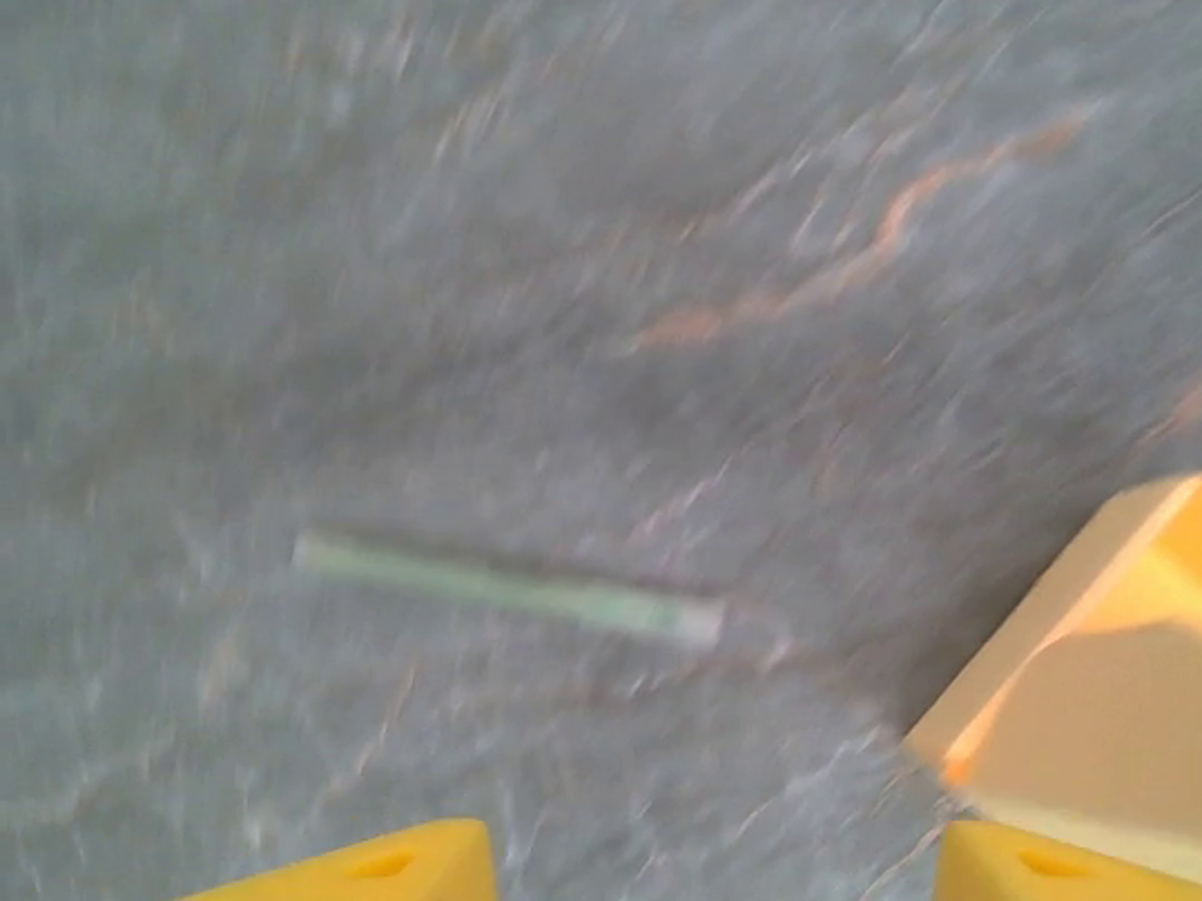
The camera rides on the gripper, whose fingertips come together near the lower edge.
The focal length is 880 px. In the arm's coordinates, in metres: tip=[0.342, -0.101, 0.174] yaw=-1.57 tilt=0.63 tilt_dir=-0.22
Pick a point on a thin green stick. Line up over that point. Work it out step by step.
Thin green stick: at (502, 585)
Where the gripper would land: (634, 748)
Gap right in the picture ~ -0.038 m
Gap up in the picture ~ 0.047 m
Picture right, in the arm's axes = (cos(yaw), sin(yaw)) = (cos(-1.57), sin(-1.57)) = (0.001, -1.000)
Picture up, in the arm's axes = (-sin(yaw), cos(yaw)) = (1.000, 0.001)
Move = gap right * picture right + gap up * picture up = -0.038 * (0.001, -1.000) + 0.047 * (1.000, 0.001) = (0.047, 0.038) m
New position = tip + move = (0.342, -0.101) + (0.047, 0.038) = (0.389, -0.063) m
Distance to move = sqrt(0.047**2 + 0.038**2) = 0.060 m
Lined up to begin with (within 0.02 m)? 0.060 >= 0.02, so no
